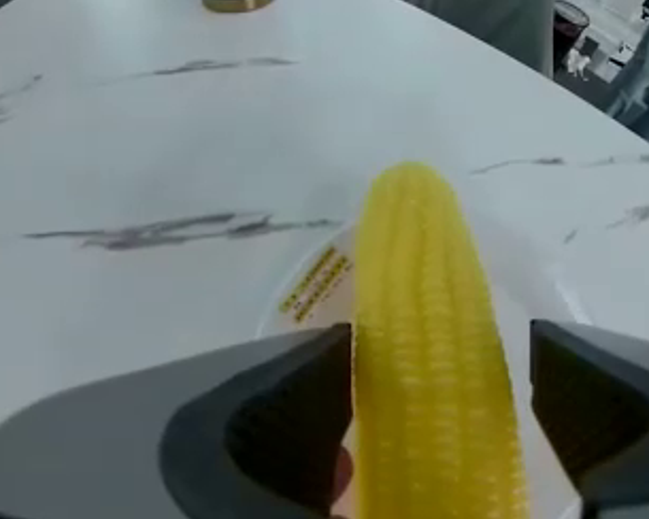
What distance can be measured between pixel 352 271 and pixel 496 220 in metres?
0.080

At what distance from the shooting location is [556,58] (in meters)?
1.119

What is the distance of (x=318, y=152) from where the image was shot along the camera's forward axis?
168 millimetres

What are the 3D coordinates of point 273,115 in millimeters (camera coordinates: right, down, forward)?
(-33, -79, 177)

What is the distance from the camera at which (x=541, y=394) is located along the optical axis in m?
0.079

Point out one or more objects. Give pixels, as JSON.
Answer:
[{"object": "bench", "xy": [79, 152]}]

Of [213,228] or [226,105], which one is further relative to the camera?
[226,105]

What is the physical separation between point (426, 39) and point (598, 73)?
6.419 ft

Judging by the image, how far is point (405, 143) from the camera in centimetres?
16.9

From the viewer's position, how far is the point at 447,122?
0.573 ft

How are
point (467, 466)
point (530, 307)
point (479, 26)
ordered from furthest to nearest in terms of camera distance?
point (479, 26), point (530, 307), point (467, 466)

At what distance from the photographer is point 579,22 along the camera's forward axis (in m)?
0.904

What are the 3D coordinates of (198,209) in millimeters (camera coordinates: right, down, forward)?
(-60, -21, 158)

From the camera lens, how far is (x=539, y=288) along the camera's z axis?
135 millimetres

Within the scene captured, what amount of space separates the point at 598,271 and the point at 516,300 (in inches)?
2.40

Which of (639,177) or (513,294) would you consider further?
(639,177)

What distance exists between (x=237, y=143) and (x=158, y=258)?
6.9cm

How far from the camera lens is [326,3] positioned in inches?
8.80
